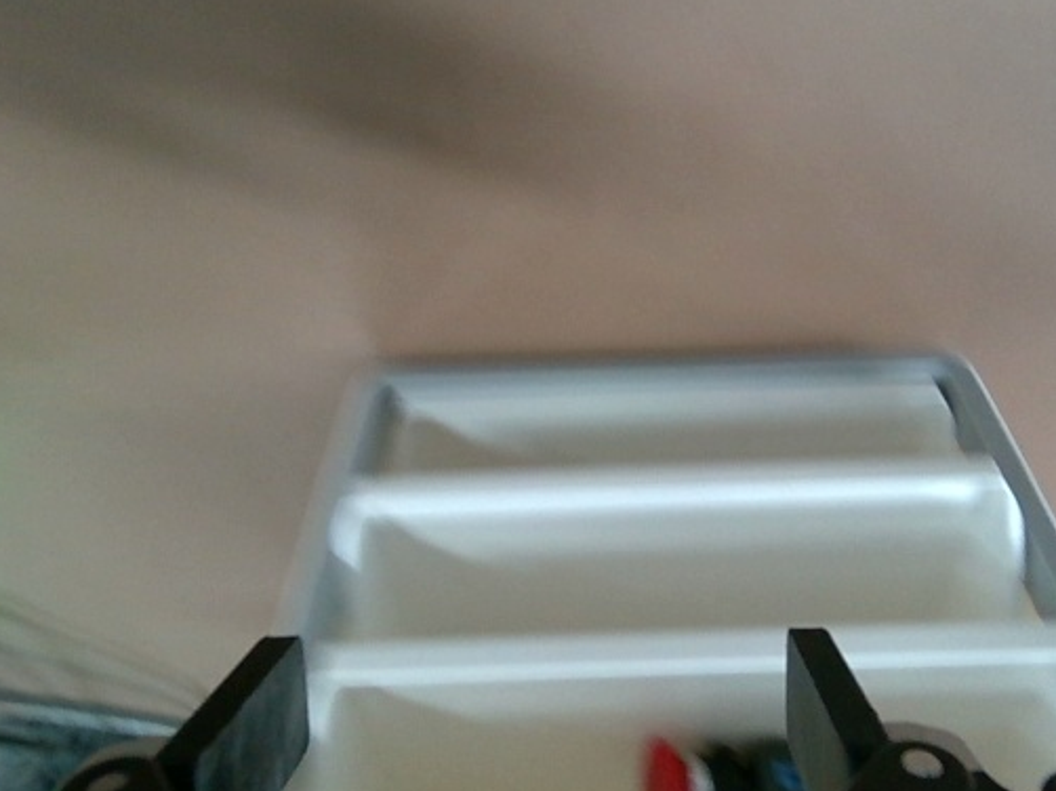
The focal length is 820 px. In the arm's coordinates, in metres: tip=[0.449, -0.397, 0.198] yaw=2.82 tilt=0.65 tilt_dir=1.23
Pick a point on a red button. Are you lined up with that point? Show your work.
Red button: pixel (678, 787)
Spot straight below the gripper: (576, 147)
Error right in the picture ≈ 0.035 m
Error up in the picture ≈ -0.149 m
Picture right, in the arm's axes = (cos(yaw), sin(yaw)) = (cos(2.82), sin(2.82)) = (-0.949, 0.316)
Picture up, in the arm's axes = (-sin(yaw), cos(yaw)) = (-0.316, -0.949)
Move = error right · picture right + error up · picture up = 0.035 · (-0.949, 0.316) + (-0.149) · (-0.316, -0.949) = (0.014, 0.152) m
New position = tip + move = (0.449, -0.397) + (0.014, 0.152) = (0.463, -0.245) m
Length of the move = √(0.014² + 0.152²) = 0.153 m
Lined up (within 0.02 m)? 0.153 ≥ 0.02, so no
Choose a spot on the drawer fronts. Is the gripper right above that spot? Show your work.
Drawer fronts: pixel (680, 510)
Spot straight below the gripper: (576, 147)
Error right in the picture ≈ 0.039 m
Error up in the picture ≈ -0.111 m
Picture right, in the arm's axes = (cos(yaw), sin(yaw)) = (cos(2.82), sin(2.82)) = (-0.949, 0.316)
Picture up, in the arm's axes = (-sin(yaw), cos(yaw)) = (-0.316, -0.949)
Move = error right · picture right + error up · picture up = 0.039 · (-0.949, 0.316) + (-0.111) · (-0.316, -0.949) = (-0.002, 0.118) m
New position = tip + move = (0.449, -0.397) + (-0.002, 0.118) = (0.447, -0.279) m
Length of the move = √((-0.002)² + 0.118²) = 0.118 m
Lined up (within 0.02 m)? 0.118 ≥ 0.02, so no
